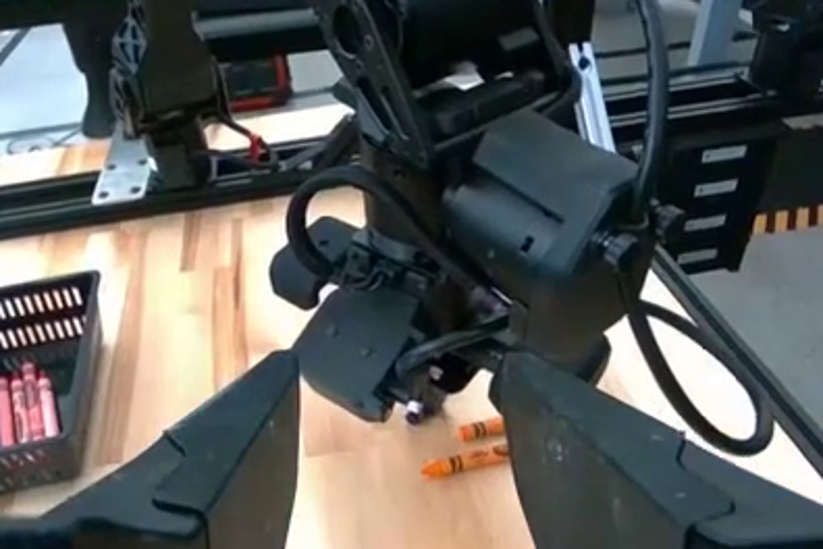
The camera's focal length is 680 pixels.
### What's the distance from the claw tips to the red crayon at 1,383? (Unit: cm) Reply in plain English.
That's about 43.3 cm.

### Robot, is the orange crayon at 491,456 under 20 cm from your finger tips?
Nope

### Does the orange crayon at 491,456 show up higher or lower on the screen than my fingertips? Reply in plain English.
In the 2D image, the orange crayon at 491,456 appears lower than the fingertips.

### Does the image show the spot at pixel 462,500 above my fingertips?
Nope.

